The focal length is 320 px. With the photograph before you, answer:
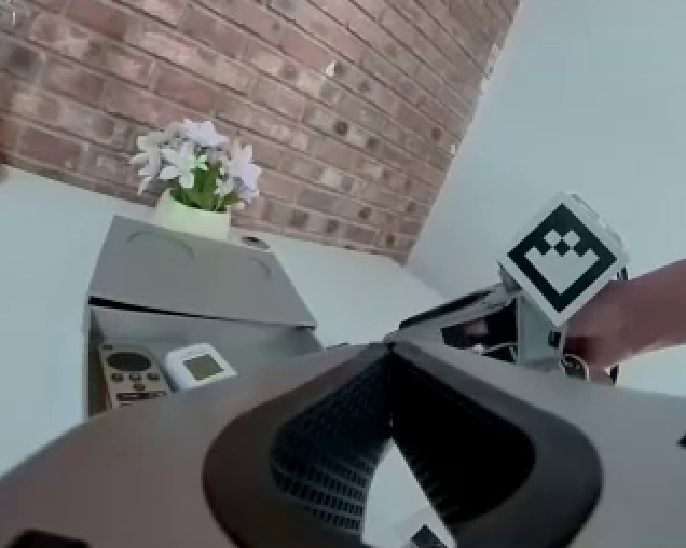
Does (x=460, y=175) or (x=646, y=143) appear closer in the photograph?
(x=646, y=143)

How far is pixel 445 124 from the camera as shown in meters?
0.87

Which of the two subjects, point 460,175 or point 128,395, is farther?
point 460,175

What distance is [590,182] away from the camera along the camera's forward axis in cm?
68.2

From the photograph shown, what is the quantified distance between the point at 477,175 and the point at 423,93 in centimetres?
31.0

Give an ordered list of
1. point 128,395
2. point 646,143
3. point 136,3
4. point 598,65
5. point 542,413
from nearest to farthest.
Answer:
1. point 542,413
2. point 128,395
3. point 136,3
4. point 646,143
5. point 598,65

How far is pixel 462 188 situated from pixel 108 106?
0.93m

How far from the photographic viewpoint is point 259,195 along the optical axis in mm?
694

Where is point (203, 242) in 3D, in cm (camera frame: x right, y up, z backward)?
(-19.6, 3.8, -45.1)

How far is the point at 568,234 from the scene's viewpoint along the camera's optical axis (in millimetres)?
179

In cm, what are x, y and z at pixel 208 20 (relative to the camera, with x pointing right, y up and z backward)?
(-25.6, 42.7, -44.8)

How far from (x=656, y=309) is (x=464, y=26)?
3.014 ft

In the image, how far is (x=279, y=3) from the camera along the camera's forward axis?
1.586 feet

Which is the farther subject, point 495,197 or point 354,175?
point 495,197

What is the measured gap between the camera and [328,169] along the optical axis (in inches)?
29.41

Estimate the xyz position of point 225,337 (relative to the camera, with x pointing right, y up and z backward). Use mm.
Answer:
(-122, -69, -347)

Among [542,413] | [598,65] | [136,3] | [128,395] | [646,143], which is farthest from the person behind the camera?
[598,65]

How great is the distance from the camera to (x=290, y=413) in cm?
7.7

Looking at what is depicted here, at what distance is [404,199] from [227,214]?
1.859 ft

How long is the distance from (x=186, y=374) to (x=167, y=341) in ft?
0.19

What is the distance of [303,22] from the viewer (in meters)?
0.53

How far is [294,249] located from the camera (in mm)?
736

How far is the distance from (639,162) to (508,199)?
1.224 ft
